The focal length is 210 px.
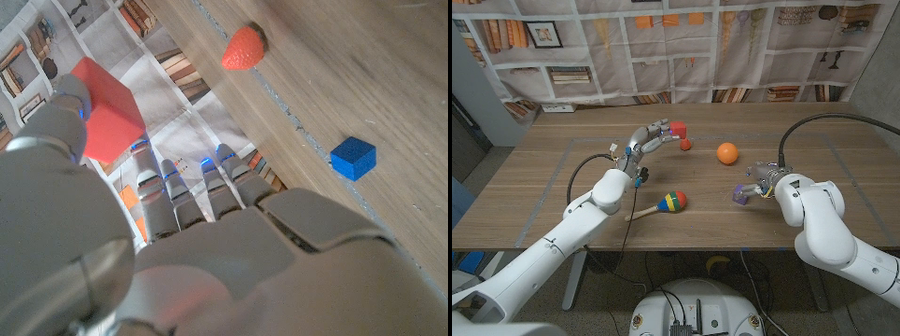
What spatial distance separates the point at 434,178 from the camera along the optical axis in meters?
0.189

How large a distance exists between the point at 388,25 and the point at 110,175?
1.967 ft

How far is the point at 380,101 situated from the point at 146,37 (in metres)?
0.633

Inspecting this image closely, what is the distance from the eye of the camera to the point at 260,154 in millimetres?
558

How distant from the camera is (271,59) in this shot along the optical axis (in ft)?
0.866

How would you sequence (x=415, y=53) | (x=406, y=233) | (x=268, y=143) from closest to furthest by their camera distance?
(x=415, y=53), (x=406, y=233), (x=268, y=143)

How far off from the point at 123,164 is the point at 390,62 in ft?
1.861

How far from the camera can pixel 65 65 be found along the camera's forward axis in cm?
61.6

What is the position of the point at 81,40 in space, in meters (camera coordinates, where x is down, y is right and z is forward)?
(-0.383, -0.465, 0.628)

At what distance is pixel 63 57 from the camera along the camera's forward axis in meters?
0.621

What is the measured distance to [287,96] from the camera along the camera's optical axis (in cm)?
28.6

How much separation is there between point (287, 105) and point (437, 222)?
0.584 ft

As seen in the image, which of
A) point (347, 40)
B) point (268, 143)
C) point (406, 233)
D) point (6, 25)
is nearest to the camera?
point (347, 40)

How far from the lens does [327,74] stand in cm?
20.7

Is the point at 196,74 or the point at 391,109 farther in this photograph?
the point at 196,74

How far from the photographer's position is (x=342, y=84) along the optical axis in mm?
200

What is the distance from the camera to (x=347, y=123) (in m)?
0.227

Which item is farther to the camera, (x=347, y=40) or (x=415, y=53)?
(x=347, y=40)

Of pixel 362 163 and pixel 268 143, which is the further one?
pixel 268 143

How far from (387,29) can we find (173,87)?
20.87 inches

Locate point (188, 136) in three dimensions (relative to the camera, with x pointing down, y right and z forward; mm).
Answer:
(-78, -101, 573)

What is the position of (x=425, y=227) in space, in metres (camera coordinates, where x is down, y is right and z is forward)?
(0.052, 0.185, 0.231)

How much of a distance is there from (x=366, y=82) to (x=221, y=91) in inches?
14.49
